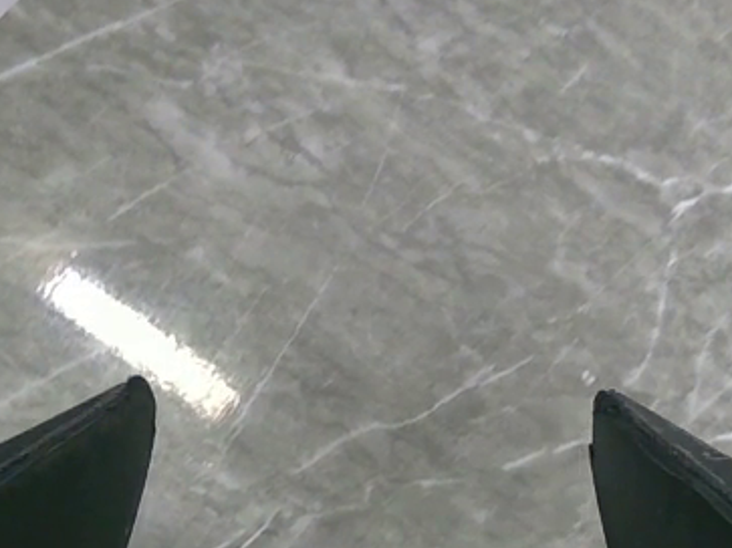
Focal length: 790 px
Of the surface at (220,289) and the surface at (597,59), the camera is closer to the surface at (220,289).
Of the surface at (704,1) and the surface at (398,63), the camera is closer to the surface at (398,63).
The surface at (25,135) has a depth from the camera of 0.351 metres.
